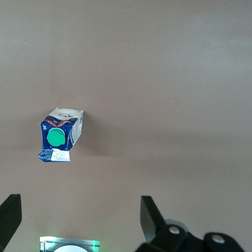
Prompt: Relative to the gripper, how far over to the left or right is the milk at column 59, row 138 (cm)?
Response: 5.5 cm left

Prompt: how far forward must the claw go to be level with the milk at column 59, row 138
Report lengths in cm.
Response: 21.0 cm

